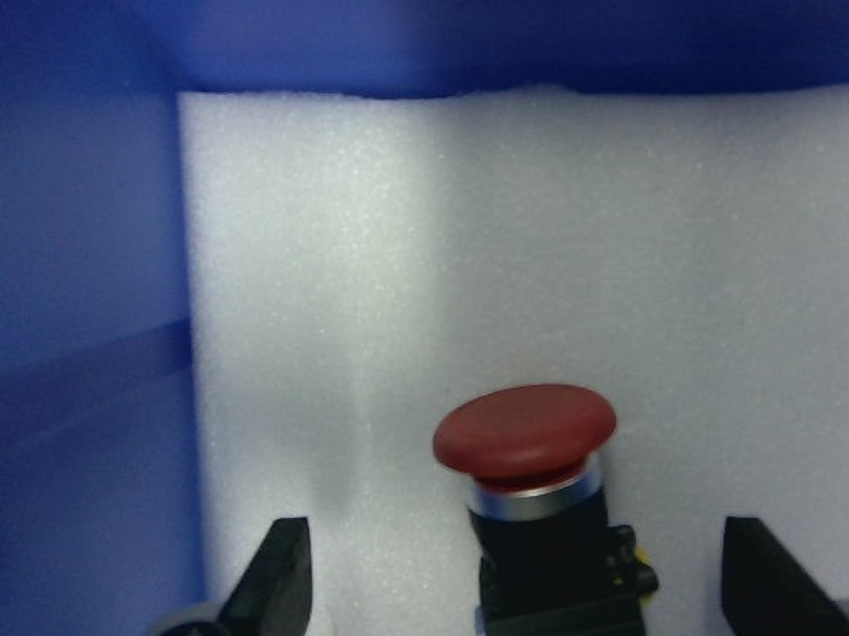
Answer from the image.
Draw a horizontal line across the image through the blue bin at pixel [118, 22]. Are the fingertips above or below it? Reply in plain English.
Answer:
In the image, the fingertips are below the blue bin at pixel [118, 22].
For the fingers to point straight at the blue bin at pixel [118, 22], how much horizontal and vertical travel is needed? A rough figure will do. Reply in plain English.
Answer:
You point straight at the blue bin after moving 8 cm left and 11 cm up.
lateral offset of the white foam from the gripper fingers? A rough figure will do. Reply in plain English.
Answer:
Measured left/right from the fingertips, the white foam sits 4 cm right.
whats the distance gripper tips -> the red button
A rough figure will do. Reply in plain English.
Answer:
Distance from the claw tips to the red button is estimated at 4 cm.
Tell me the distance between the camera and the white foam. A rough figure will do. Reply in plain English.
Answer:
The distance from the camera to the white foam is 16 cm.
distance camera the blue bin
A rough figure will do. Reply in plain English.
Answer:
In this image, the depth of the blue bin is roughly 13 cm.
